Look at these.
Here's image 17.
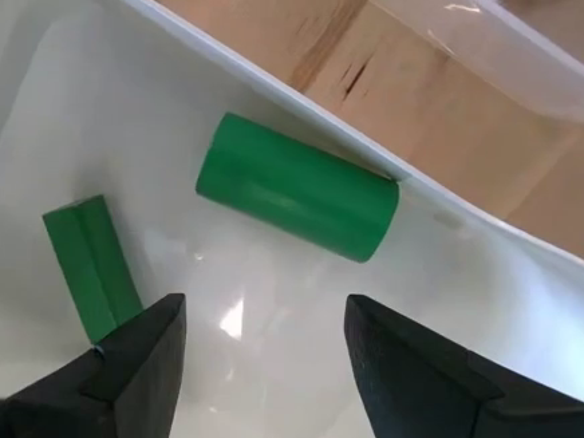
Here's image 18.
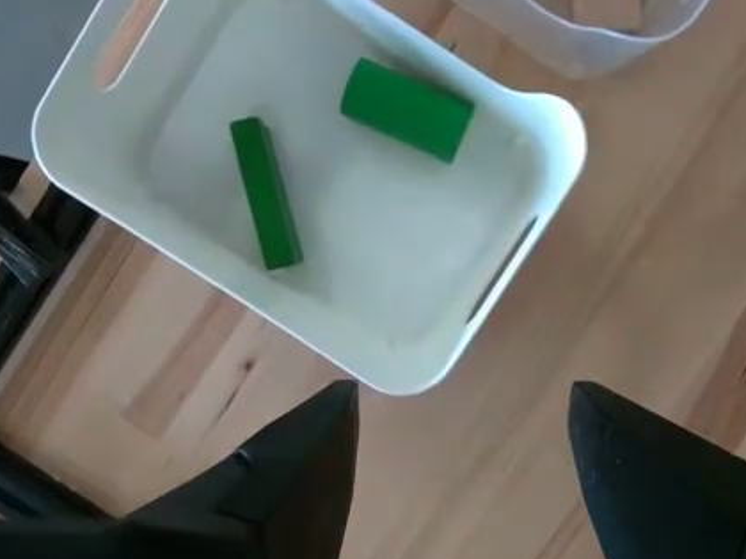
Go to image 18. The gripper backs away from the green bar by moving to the right.
